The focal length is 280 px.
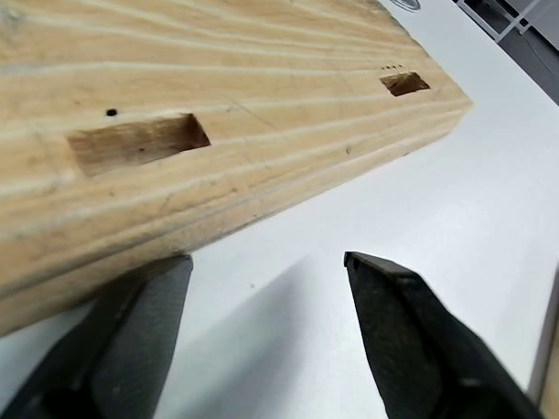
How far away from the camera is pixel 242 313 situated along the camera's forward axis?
10.0 centimetres

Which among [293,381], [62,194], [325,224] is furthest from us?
[325,224]

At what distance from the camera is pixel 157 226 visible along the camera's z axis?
2.85 inches

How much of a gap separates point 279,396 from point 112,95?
107 millimetres

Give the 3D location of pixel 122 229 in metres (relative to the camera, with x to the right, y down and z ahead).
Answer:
(-0.038, 0.005, 0.067)

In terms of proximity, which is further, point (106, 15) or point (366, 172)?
point (366, 172)

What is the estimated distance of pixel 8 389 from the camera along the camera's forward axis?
2.70 inches

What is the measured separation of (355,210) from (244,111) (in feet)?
0.252

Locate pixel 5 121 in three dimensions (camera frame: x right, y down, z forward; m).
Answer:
(-0.066, -0.021, 0.067)

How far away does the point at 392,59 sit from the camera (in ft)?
0.603

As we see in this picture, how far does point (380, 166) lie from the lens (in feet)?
0.556

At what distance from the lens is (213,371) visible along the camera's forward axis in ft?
0.288

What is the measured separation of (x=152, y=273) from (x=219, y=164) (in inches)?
1.42

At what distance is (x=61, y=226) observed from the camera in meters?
0.062

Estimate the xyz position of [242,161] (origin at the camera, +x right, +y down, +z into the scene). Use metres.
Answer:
(-0.012, -0.015, 0.089)

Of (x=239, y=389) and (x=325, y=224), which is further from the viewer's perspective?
(x=325, y=224)

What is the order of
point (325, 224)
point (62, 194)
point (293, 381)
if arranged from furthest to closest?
point (325, 224) → point (293, 381) → point (62, 194)

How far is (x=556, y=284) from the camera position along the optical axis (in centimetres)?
17.7

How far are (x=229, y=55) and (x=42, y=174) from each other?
0.260 feet

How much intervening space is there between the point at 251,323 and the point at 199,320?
0.018 metres

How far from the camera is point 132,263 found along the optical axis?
3.13 inches

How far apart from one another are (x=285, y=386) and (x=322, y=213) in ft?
0.248
